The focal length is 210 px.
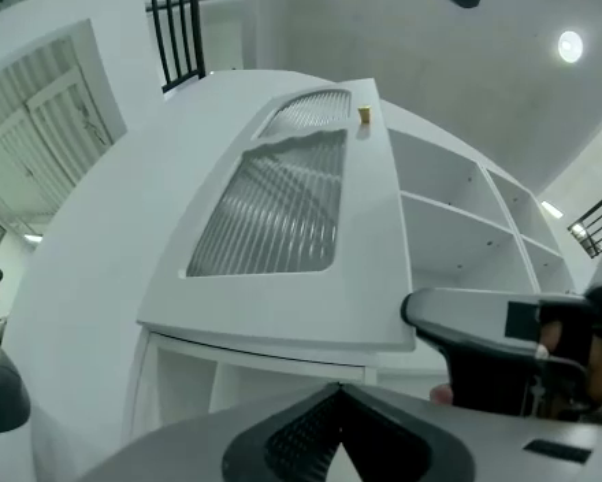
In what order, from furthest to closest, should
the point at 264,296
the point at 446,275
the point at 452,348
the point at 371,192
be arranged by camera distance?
the point at 446,275
the point at 371,192
the point at 264,296
the point at 452,348

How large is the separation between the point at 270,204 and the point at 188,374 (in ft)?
0.955

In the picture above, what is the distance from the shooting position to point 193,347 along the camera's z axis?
21.6 cm

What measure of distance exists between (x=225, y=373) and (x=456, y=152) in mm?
889

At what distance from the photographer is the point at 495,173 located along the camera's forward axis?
511mm

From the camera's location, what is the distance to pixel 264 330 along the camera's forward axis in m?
0.148

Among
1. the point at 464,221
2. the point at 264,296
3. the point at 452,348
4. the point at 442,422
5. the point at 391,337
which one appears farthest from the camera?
the point at 464,221

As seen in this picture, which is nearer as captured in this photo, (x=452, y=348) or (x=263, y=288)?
(x=452, y=348)

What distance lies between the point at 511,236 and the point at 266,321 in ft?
1.896

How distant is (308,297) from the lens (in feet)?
0.494

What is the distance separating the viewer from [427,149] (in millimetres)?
561

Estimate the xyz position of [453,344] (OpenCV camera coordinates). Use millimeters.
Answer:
(77, 51, 79)

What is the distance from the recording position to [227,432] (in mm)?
51

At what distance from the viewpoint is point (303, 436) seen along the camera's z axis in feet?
0.197

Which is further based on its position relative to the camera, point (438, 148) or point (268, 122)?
point (438, 148)

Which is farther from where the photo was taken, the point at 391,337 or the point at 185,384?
the point at 185,384

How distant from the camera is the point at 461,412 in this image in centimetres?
4.5

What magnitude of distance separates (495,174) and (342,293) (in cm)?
77.1

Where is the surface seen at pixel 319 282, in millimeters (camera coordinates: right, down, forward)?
(14, 31, 153)

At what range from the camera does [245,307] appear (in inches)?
6.33

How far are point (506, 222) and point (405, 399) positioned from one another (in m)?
0.578

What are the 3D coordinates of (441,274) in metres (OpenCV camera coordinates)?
(0.428, 0.092, 0.536)

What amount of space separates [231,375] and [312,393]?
405 mm
